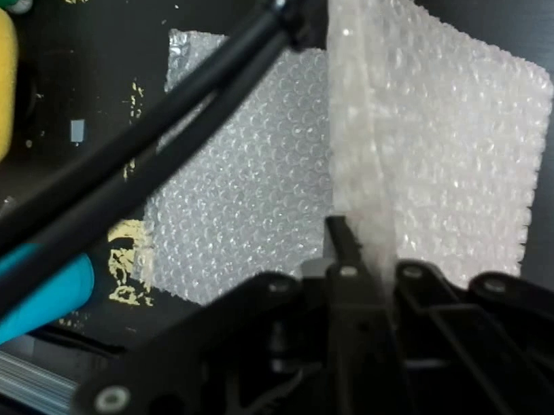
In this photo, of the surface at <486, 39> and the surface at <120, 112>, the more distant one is the surface at <120, 112>.
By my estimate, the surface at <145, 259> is 42.9 cm from the camera.
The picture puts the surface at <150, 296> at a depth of 43.0 cm.
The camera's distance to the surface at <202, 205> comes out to 39.9 cm.
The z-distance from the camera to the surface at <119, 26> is 43.1 cm.
